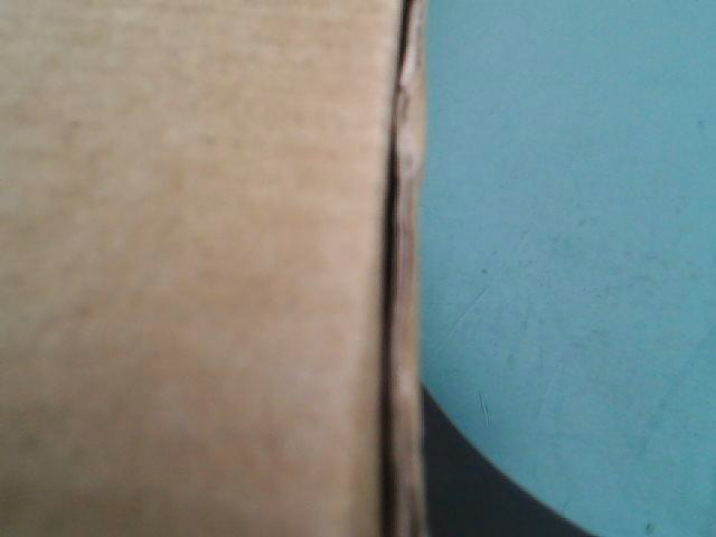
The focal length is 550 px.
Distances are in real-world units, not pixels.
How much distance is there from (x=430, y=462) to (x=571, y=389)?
16.7cm

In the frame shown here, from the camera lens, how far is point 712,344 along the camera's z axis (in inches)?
8.78

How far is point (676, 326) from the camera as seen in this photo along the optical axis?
225mm

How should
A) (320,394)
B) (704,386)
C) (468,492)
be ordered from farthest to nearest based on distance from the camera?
(704,386) → (320,394) → (468,492)

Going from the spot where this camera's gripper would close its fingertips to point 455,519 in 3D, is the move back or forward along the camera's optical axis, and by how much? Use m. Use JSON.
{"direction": "back", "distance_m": 0.060}

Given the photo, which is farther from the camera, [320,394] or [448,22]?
[448,22]

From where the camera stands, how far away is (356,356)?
0.318 ft

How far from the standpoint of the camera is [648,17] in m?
0.252

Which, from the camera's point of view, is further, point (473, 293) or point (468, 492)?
point (473, 293)

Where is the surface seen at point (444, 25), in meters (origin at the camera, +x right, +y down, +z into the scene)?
(0.041, -0.101, 0.258)

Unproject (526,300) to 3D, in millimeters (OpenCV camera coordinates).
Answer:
(71, 24, 230)

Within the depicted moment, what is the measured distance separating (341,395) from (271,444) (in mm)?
15

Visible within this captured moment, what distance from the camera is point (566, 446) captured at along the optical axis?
219 mm

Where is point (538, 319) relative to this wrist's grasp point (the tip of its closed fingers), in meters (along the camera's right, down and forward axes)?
(0.074, 0.000, 0.106)

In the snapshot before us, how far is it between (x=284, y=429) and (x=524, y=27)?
0.228 metres

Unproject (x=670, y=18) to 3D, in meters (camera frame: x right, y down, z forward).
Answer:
(0.141, -0.101, 0.251)

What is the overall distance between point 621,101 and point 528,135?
0.142 ft

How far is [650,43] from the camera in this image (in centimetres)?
24.9

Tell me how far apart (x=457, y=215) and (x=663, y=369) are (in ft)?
0.335

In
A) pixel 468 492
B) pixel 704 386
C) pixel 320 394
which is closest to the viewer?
pixel 468 492

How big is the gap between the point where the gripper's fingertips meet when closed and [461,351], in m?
0.114

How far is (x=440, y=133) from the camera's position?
24.8 centimetres

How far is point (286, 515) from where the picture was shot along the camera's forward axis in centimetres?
6.3

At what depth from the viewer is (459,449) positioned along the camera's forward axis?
3.13 inches

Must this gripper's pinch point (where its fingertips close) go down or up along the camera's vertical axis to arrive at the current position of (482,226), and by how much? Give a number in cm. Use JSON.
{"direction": "up", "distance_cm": 3.9}

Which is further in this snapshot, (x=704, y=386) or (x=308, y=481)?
(x=704, y=386)

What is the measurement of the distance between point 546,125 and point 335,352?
0.187 meters
